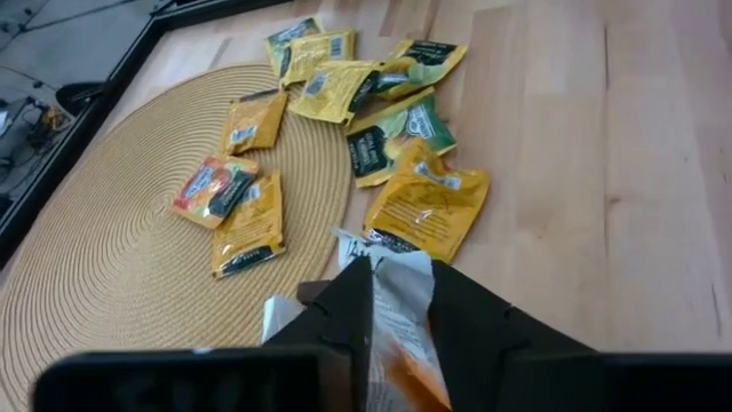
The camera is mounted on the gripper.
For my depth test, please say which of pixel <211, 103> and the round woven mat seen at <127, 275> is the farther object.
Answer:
pixel <211, 103>
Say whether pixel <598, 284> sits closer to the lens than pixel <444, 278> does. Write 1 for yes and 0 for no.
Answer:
0
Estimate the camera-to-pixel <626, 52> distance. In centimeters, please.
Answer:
24.6 centimetres
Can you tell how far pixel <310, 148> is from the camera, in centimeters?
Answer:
30.4 centimetres
